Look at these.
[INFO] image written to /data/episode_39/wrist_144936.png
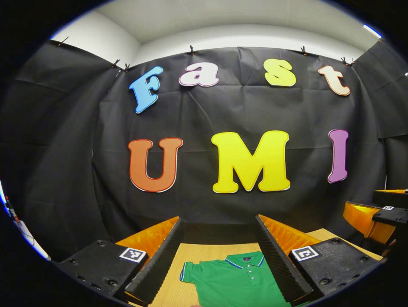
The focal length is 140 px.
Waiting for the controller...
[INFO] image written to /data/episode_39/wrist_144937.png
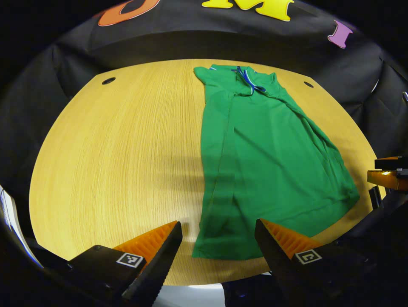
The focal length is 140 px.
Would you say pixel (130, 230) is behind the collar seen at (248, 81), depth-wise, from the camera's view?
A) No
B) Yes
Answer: A) No
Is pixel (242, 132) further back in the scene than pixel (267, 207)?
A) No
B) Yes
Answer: B) Yes
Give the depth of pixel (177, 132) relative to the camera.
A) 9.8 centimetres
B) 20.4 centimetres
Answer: B) 20.4 centimetres
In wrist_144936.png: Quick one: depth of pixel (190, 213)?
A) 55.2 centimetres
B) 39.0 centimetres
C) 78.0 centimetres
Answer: A) 55.2 centimetres
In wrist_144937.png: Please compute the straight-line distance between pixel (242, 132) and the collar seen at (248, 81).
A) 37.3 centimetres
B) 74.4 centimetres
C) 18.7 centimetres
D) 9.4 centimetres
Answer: C) 18.7 centimetres
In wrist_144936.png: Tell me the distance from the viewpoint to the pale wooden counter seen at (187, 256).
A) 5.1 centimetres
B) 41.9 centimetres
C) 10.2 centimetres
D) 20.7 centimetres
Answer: B) 41.9 centimetres
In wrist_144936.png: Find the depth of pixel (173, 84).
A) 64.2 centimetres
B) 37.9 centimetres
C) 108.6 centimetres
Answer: A) 64.2 centimetres
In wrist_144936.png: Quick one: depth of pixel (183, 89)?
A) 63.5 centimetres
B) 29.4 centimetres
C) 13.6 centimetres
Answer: A) 63.5 centimetres
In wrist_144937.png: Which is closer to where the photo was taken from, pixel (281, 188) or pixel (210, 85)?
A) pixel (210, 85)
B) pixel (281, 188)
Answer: B) pixel (281, 188)
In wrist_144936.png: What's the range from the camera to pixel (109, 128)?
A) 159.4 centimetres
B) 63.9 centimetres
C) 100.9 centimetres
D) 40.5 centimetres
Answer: B) 63.9 centimetres
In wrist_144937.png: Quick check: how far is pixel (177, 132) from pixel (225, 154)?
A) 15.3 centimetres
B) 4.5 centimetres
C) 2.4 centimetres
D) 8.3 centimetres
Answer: D) 8.3 centimetres
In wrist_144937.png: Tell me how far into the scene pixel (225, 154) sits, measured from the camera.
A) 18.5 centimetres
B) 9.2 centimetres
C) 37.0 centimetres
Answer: A) 18.5 centimetres
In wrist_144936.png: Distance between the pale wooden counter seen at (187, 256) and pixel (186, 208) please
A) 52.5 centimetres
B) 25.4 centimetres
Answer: B) 25.4 centimetres
